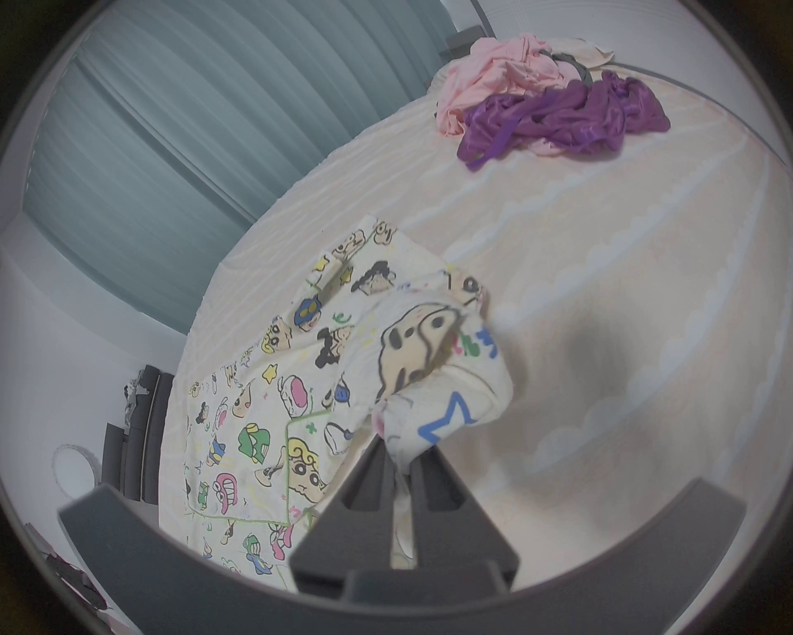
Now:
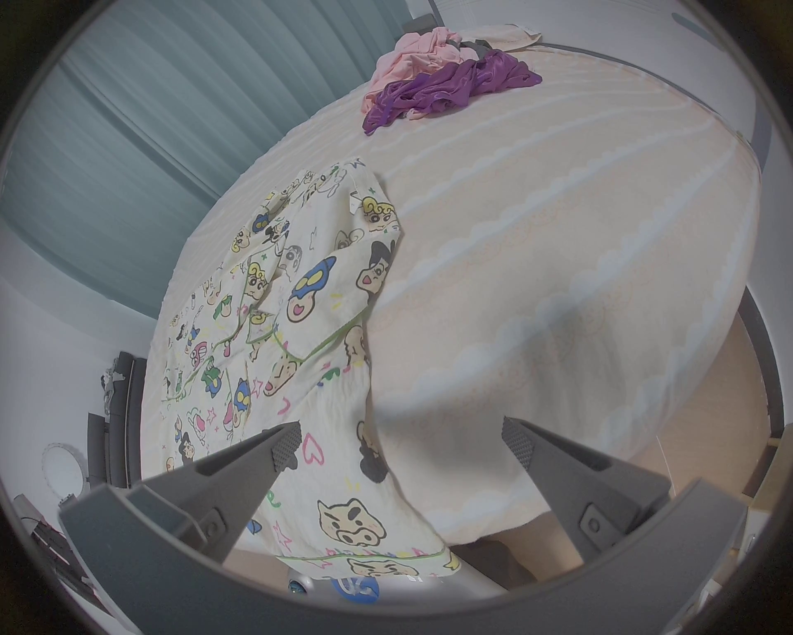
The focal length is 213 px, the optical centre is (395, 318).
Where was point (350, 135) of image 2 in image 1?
[437, 166]
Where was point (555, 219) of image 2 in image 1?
out of view
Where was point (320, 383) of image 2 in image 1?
out of view
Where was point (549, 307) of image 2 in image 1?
out of view
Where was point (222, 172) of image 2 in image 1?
[258, 194]
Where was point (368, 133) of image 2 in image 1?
[472, 167]
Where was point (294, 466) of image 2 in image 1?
out of view
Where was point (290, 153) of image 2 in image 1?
[338, 180]
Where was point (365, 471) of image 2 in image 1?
out of view
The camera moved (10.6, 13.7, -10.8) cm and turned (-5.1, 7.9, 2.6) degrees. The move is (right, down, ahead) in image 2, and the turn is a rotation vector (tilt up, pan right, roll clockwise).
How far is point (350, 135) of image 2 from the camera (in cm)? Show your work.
In image 1: (437, 166)
Lens distortion: too large to triangulate
Depth by eye ≈ 35.7 cm
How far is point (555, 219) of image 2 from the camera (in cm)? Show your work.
In image 1: out of view, so can't triangulate
Depth by eye ≈ 12.9 cm
